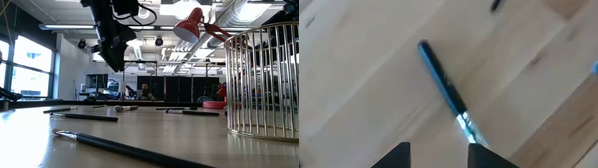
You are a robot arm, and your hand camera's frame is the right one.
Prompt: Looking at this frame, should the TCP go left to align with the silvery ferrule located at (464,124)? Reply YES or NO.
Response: NO.

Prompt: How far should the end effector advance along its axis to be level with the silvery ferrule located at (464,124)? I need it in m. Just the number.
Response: 0.108

